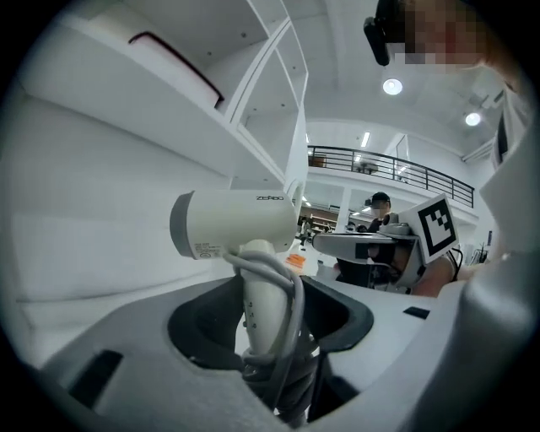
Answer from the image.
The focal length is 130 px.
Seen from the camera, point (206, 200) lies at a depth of 11.5 cm.
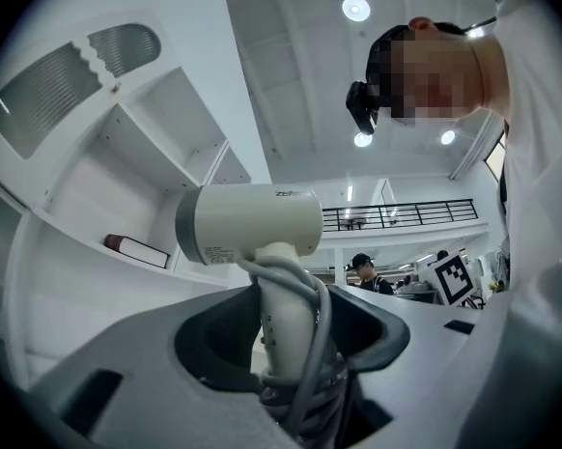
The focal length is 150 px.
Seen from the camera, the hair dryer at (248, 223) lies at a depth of 10.4 cm.
